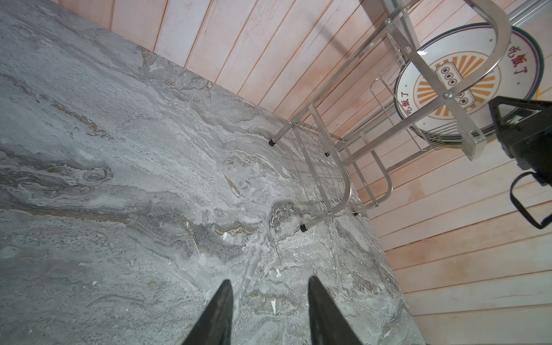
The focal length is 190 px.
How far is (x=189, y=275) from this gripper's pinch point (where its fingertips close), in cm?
20.5

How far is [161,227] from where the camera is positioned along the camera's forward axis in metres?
0.261

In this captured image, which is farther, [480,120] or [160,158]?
[480,120]

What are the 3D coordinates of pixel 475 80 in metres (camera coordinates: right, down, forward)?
(0.270, -0.121, 0.255)

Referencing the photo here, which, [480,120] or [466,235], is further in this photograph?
[466,235]

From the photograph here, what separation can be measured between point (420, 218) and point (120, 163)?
2.798 feet

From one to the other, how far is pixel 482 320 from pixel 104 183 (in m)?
0.944

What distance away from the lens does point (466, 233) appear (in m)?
0.594

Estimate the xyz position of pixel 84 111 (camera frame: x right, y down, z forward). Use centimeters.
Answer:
(-25.5, -8.6, 26.6)

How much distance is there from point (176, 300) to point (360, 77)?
0.726 m

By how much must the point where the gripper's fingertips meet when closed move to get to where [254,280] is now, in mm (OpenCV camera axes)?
(-24, 104, 217)

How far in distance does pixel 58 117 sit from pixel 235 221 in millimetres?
267

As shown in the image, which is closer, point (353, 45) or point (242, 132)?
point (242, 132)

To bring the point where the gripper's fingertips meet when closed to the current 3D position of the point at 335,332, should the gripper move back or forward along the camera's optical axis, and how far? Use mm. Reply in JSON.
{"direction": "back", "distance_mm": 33}

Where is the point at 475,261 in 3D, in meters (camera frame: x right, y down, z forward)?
(0.609, 0.232, 0.573)

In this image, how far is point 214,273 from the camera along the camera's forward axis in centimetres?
27.7

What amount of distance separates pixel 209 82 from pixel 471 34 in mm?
521

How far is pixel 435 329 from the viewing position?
613 mm

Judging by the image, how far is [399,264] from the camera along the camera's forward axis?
0.701m

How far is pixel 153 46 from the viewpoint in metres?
0.403

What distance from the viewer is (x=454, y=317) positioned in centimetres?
58.8

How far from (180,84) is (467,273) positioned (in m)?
0.925

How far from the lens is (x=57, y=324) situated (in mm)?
171

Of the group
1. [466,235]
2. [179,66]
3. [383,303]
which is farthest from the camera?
[466,235]

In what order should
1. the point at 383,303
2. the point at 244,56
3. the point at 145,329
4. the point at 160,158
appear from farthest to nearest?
1. the point at 383,303
2. the point at 244,56
3. the point at 160,158
4. the point at 145,329

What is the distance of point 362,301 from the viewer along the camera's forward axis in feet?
1.539

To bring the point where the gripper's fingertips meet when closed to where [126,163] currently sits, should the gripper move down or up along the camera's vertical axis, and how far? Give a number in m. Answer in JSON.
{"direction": "up", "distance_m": 0.070}
